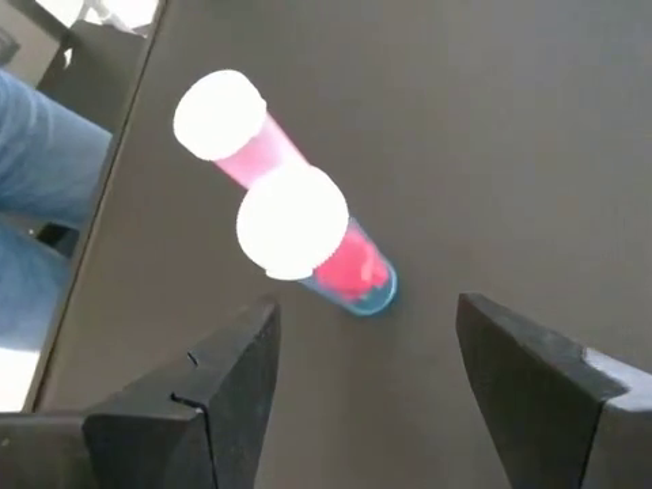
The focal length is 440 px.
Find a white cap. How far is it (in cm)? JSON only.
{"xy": [220, 116], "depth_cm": 12.2}
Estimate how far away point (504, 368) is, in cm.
8.2
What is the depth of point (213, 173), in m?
0.204
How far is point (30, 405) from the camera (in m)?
0.194
